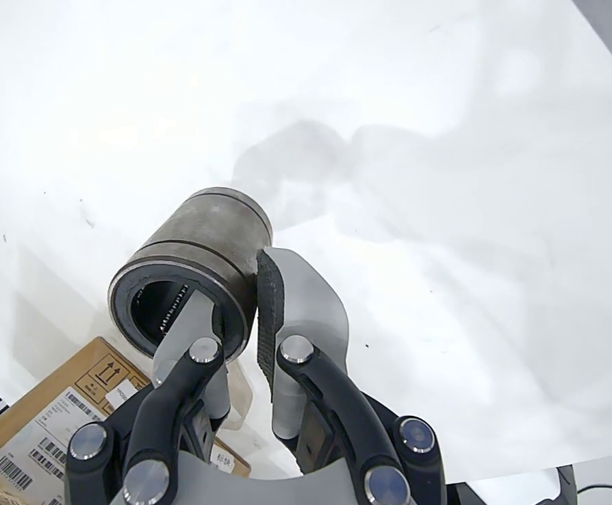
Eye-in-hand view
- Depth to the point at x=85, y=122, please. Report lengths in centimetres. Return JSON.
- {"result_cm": 22.3}
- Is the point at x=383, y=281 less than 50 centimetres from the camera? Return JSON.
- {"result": true}
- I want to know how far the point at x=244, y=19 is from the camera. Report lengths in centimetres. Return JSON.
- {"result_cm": 16.5}
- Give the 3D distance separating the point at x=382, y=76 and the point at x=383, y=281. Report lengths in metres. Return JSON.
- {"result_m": 0.113}
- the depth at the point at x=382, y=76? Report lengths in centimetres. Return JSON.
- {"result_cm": 15.9}
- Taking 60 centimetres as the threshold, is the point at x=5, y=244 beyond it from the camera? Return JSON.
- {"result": false}
